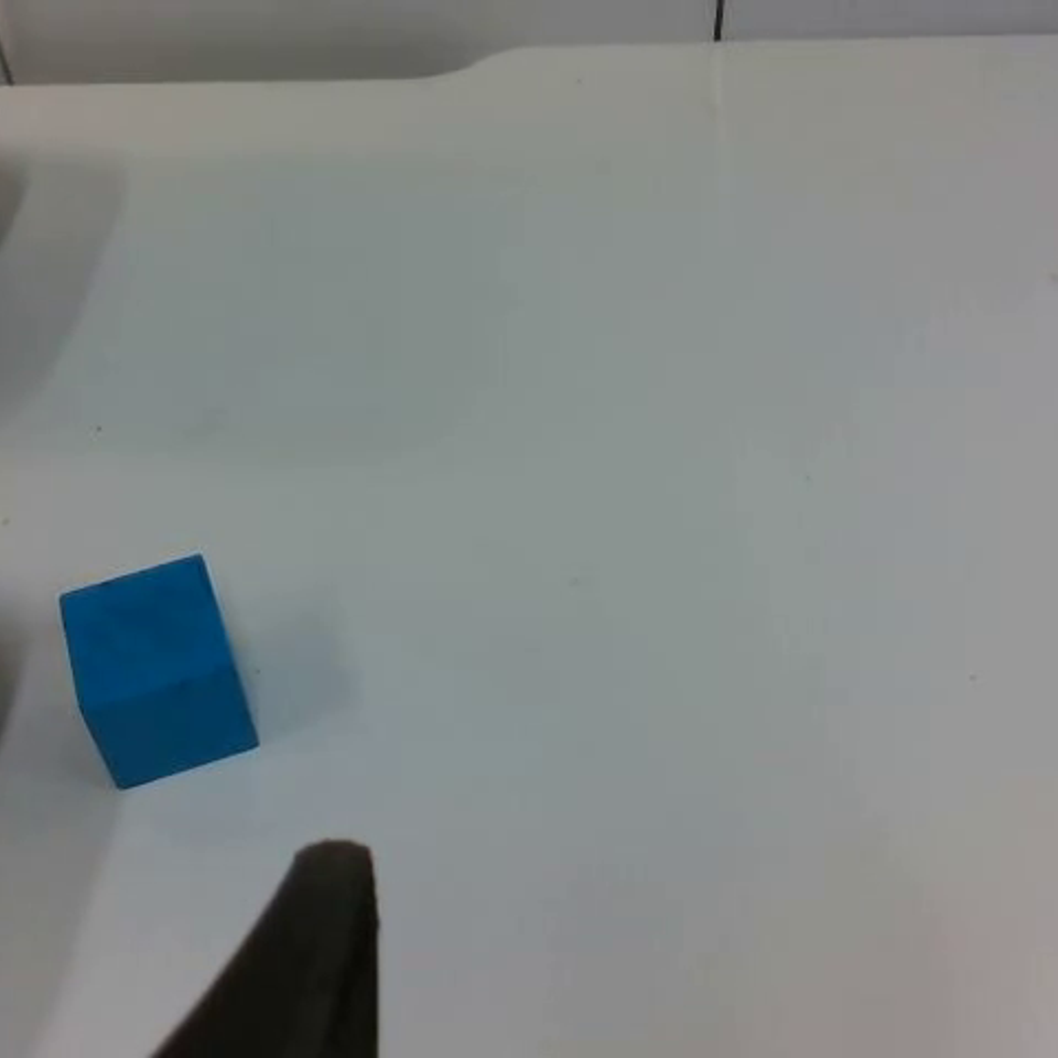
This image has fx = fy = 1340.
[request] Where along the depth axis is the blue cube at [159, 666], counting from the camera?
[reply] I'd estimate 41.8 centimeters.
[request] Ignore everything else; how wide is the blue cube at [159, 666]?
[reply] About 4.8 centimeters across.
